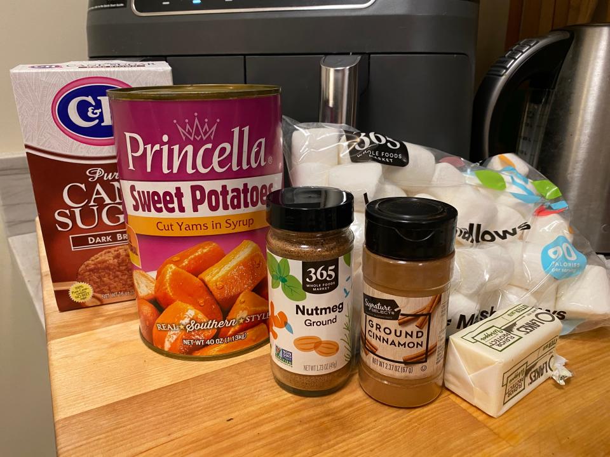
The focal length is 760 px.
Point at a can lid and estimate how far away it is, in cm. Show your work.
Position in the image: (193, 92)
Edges: (107, 93), (279, 89)
Size in pixels = √((279 − 107)² + (93 − 89)²) = 172 px
Physical size ≈ 9.5 cm
Distance = focal length × physical size / size in pixels = 760 × 9.5 / 172 = 42.0 cm
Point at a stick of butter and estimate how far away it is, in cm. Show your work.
Position in the image: (502, 357)
Edges: (452, 390), (558, 319)
Size in pixels = √((558 − 452)² + (390 − 319)²) = 128 px
Physical size ≈ 6.9 cm
Distance = focal length × physical size / size in pixels = 760 × 6.9 / 128 = 41.0 cm
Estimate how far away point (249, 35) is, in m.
0.53
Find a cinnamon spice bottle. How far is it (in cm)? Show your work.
Position in the image: (406, 299)
Edges: (400, 406), (412, 198)
Size in pixels = √((412 − 400)² + (406 − 198)²) = 208 px
Physical size ≈ 10.8 cm
Distance = focal length × physical size / size in pixels = 760 × 10.8 / 208 = 39.5 cm
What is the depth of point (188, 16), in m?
0.54
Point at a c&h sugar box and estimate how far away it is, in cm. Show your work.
Position in the image: (79, 173)
Edges: (72, 63), (87, 304)
Size in pixels = √((87 − 72)² + (304 − 63)²) = 241 px
Physical size ≈ 15.4 cm
Distance = focal length × physical size / size in pixels = 760 × 15.4 / 241 = 48.6 cm
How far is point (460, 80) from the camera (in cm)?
52.2
